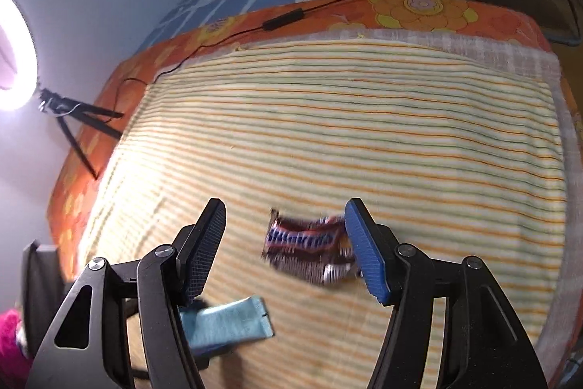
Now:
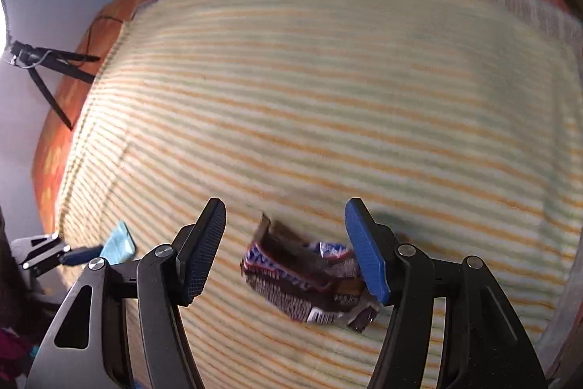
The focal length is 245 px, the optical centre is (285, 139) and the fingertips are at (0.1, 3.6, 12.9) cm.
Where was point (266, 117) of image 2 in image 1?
[287, 181]
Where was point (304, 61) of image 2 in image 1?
[314, 133]
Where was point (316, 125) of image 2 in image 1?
[327, 186]
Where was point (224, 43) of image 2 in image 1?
[246, 116]
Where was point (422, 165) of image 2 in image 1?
[409, 210]
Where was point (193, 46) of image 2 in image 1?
[218, 116]
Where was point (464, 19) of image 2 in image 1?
[446, 83]
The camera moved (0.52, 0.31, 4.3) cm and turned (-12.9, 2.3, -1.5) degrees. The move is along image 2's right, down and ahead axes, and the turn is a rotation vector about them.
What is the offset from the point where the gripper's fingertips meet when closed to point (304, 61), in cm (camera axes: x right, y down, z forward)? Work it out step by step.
Same point in image 1: (314, 133)
Lens distortion: too large to triangulate
Estimated depth ≈ 16.6 cm
Right of the camera ≈ 1.3 cm
Down from the camera ≈ -5.5 cm
Offset = (right, down, depth) − fingertips = (1.3, -5.5, 16.6) − (0.1, 3.6, 12.9) = (1.2, -9.1, 3.7) cm
If I closed now, would that point be between the fingertips? no
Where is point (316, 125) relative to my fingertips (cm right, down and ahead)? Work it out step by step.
Same point in image 1: (327, 186)
Lens distortion: small
Without the rotation = (327, 186) rotated by (12.9, -2.3, 1.5) degrees = (316, 131)
Disparity in y = 131 − 125 = 6 px, too small to triangulate
Estimated depth ≈ 14.9 cm
Right of the camera = (x − centre x) × depth / focal length = (316 − 285) × 14.9 / 245 = 1.9 cm
Down from the camera = (y − centre y) × depth / focal length = (125 − 139) × 14.9 / 245 = -0.9 cm
Offset = (right, down, depth) − fingertips = (1.9, -0.9, 14.9) − (0.1, 3.6, 12.9) = (1.8, -4.5, 2.0) cm
If I closed now, would that point be between the fingertips? no
